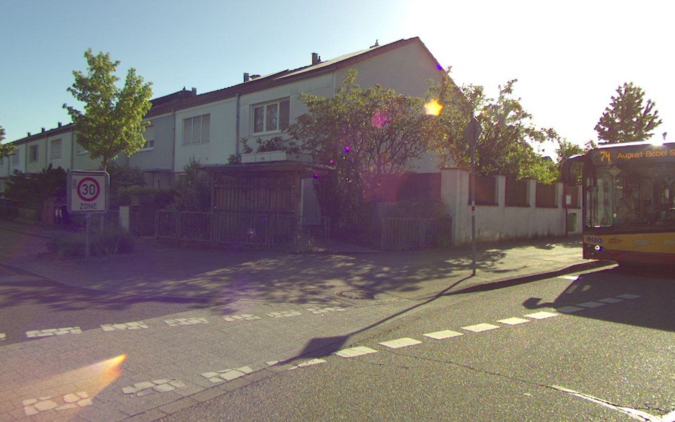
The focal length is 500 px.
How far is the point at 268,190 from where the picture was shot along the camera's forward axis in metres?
13.6

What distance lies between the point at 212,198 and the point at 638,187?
11.3 metres

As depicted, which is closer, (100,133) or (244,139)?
(100,133)

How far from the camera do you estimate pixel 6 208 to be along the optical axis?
27.9m

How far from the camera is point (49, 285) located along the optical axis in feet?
25.5

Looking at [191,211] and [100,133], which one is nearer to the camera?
[100,133]

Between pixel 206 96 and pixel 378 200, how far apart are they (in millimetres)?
16037

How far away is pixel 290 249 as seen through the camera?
12.9m

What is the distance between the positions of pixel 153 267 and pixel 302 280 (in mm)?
3432

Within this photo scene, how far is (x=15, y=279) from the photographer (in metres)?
8.34

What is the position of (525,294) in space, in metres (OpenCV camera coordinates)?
(3.20, 1.37, 9.13)

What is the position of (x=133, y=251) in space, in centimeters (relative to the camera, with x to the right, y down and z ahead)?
(-531, 101, 1257)

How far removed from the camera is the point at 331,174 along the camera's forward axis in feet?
54.3

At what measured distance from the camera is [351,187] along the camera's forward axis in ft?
50.6

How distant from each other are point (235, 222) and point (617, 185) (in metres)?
10.0

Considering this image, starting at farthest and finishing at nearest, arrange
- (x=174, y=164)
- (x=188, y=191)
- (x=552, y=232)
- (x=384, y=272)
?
(x=174, y=164)
(x=552, y=232)
(x=188, y=191)
(x=384, y=272)

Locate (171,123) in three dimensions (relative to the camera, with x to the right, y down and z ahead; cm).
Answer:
(-924, -470, 2703)

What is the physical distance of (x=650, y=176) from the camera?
12072 mm

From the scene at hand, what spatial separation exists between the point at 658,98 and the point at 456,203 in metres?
34.4

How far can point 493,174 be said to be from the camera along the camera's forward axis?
1917 cm

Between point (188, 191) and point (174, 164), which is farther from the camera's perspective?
point (174, 164)

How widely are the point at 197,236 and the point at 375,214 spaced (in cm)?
644

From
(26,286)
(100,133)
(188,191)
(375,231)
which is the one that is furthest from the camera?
(375,231)
